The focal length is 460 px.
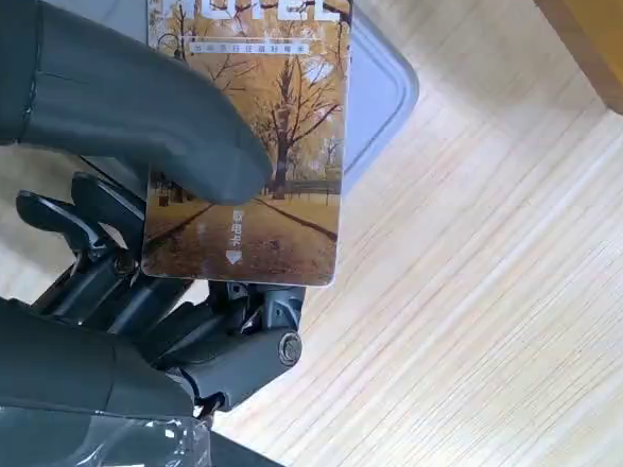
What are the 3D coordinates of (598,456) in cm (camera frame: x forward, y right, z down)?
(29.7, 17.3, 13.7)

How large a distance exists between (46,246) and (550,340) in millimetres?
249

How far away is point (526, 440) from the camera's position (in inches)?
10.92

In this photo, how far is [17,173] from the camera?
6.32 inches

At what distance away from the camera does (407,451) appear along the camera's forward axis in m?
0.26

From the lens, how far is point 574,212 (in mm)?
226

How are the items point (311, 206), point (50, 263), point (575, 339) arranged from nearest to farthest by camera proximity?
point (311, 206) → point (50, 263) → point (575, 339)

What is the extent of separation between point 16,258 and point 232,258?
0.11m

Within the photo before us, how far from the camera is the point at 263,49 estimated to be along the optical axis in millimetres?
116

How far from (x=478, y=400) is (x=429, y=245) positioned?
0.339ft

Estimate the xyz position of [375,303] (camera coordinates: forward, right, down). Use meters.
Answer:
(0.212, 0.028, 0.032)

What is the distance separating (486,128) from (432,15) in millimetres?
52

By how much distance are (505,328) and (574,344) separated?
1.85 inches

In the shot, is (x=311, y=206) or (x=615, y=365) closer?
(x=311, y=206)

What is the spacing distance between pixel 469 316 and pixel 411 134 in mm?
98

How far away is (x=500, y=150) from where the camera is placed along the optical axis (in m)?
0.20

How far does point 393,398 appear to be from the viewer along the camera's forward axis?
238 mm

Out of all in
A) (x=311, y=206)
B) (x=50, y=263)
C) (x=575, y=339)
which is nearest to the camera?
(x=311, y=206)

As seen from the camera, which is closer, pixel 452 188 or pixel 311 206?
pixel 311 206

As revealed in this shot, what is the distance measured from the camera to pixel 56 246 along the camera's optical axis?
174mm

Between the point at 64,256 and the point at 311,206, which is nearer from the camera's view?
the point at 311,206

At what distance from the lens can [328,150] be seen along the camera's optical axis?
119mm

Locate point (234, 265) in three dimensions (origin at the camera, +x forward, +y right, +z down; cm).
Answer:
(12.1, -2.1, 0.9)
